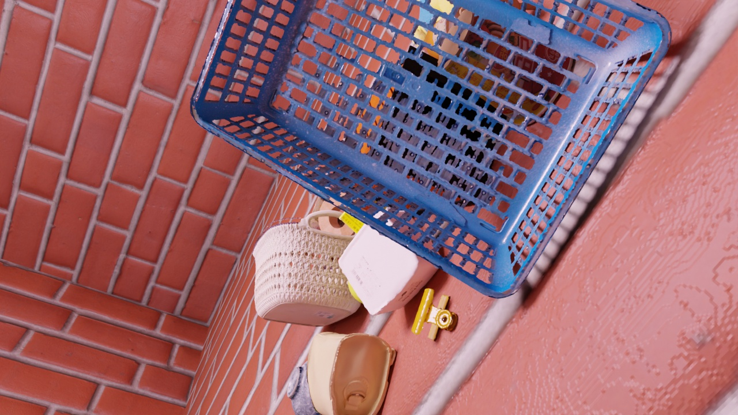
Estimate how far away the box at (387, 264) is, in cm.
67.3
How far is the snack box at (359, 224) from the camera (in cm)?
75.3
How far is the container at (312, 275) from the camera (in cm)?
88.4
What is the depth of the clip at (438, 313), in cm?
57.2
